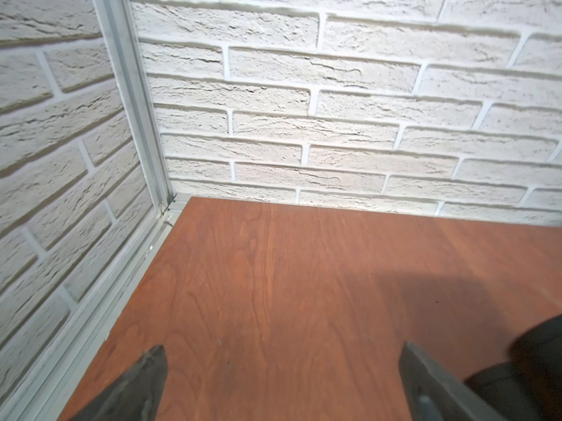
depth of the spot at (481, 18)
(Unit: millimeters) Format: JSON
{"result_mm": 347}

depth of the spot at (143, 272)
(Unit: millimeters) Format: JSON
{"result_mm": 361}

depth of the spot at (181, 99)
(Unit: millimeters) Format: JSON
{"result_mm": 434}

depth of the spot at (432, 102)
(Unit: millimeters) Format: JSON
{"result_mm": 412}

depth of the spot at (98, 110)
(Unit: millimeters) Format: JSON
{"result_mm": 333}

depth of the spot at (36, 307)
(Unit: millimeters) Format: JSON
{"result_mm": 263}

